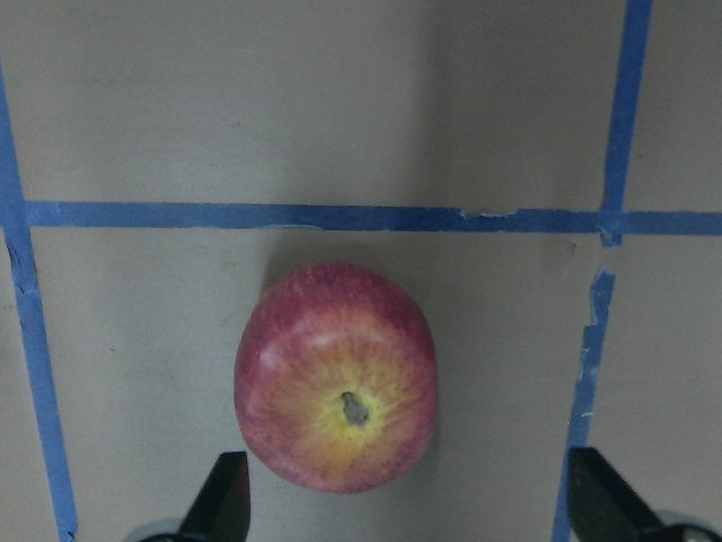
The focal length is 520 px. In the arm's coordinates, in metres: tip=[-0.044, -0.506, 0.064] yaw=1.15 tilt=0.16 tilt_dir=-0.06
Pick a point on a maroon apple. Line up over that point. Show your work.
Maroon apple: pixel (336, 360)
Where the gripper would land: (400, 439)
Error right in the image ≈ -0.019 m
Error up in the image ≈ 0.030 m
Image right, in the arm's axes = (cos(yaw), sin(yaw)) = (cos(1.15), sin(1.15)) = (0.408, 0.913)
Image up, in the arm's axes = (-sin(yaw), cos(yaw)) = (-0.913, 0.408)
Move = error right × image right + error up × image up = -0.019 × (0.408, 0.913) + 0.030 × (-0.913, 0.408) = (-0.035, -0.005) m
Goal = tip + move = (-0.044, -0.506) + (-0.035, -0.005) = (-0.079, -0.511) m
Length of the move = √((-0.035)² + (-0.005)²) = 0.035 m
Lined up to begin with (within 0.02 m)? 0.035 ≥ 0.02, so no
